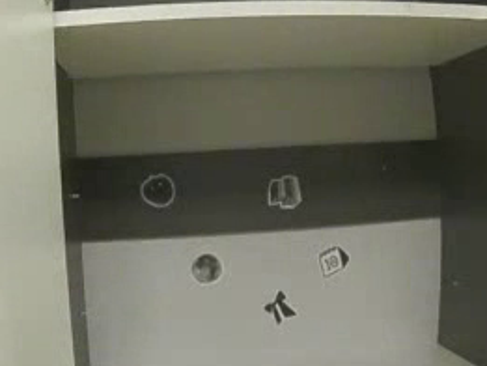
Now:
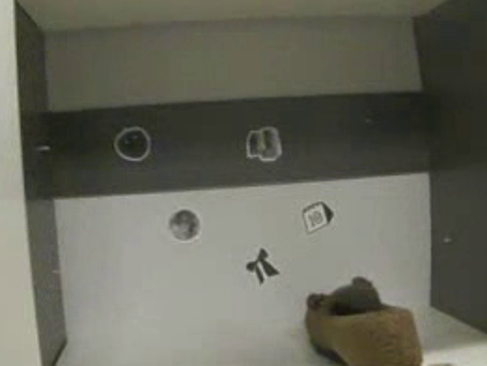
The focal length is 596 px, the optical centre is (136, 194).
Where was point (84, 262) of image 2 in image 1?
[111, 303]
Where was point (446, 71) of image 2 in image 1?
[461, 119]
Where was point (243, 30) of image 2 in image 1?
[267, 79]
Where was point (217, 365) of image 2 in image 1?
out of view
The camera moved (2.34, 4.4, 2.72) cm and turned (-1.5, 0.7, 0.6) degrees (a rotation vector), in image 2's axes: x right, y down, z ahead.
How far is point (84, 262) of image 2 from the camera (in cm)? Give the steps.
In image 1: (111, 303)
Lens distortion: too large to triangulate
Estimated depth ~ 71.1 cm
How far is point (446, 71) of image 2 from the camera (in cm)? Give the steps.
In image 1: (461, 119)
Lens distortion: too large to triangulate
Estimated depth ~ 61.5 cm
